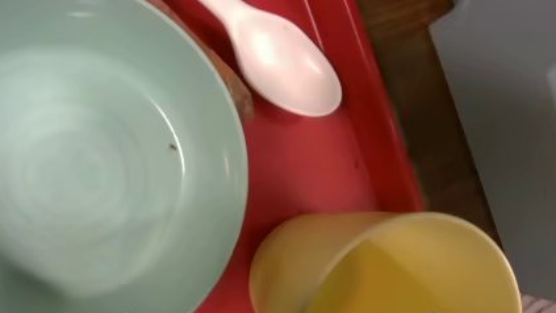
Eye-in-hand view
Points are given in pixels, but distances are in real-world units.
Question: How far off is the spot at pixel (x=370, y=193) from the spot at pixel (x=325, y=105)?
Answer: 5.1 centimetres.

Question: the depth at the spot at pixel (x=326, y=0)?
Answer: 19.0 centimetres.

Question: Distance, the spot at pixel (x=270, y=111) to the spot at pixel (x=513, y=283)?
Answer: 11.5 centimetres.

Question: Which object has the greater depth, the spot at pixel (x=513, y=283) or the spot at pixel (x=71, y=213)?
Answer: The spot at pixel (x=71, y=213).

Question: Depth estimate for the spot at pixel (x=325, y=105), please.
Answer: 18.4 centimetres.

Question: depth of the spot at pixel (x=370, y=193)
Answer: 20.4 centimetres.

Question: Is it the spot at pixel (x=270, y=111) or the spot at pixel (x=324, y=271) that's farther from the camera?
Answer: The spot at pixel (x=270, y=111).

